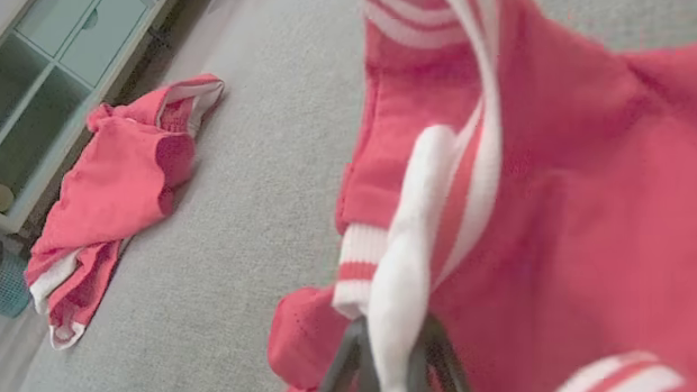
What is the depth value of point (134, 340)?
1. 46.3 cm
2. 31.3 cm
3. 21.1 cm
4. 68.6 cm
2
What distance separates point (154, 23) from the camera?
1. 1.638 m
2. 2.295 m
2
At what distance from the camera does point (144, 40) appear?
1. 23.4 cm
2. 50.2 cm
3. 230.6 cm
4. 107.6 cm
3
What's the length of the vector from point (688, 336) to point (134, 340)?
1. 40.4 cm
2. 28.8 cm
2
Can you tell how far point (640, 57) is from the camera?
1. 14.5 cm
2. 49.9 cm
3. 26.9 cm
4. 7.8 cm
1
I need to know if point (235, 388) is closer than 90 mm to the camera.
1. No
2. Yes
1
